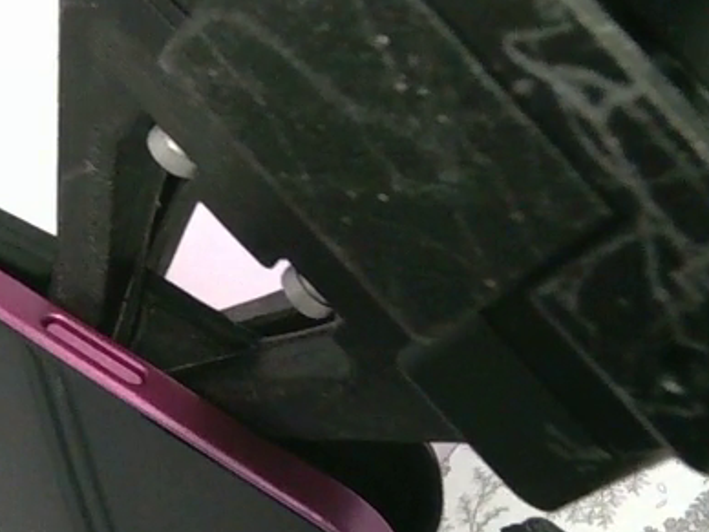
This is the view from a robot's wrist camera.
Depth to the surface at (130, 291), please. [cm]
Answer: Looks like 11.0 centimeters.
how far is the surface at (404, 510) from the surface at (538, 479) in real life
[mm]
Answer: Looks like 47 millimeters.
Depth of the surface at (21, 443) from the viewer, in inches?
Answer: About 4.8 inches.
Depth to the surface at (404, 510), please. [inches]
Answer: About 4.3 inches.
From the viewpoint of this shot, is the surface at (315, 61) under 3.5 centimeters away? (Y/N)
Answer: N
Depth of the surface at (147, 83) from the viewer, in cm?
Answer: 7.7 centimeters from the camera.
